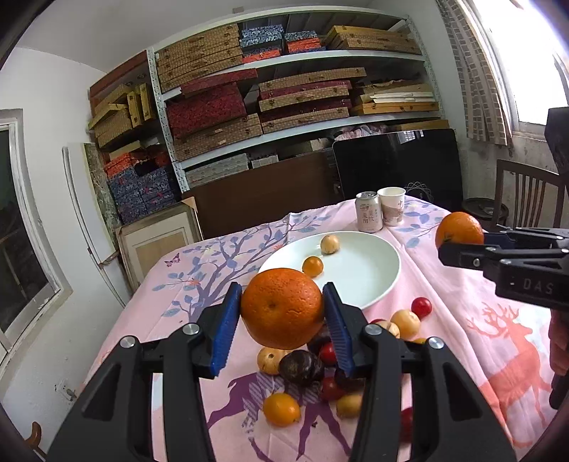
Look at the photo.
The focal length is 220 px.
What would you say the width of the large round orange is? (in mm) Tell me briefly.
=> Around 42 millimetres across.
How far is the round white ceramic plate near (386,277) from the small orange kumquat-like fruit near (312,267)? (in mm) Answer in a sentence.
=> That's roughly 132 millimetres.
If you measured from the camera, would the round white ceramic plate or the pale tan round fruit near (330,245) be closer? Answer in a sentence.
=> It's the round white ceramic plate.
Tell which is farther away: the large round orange or the small orange kumquat-like fruit near (312,267). Tell me briefly.
=> Farther: the small orange kumquat-like fruit
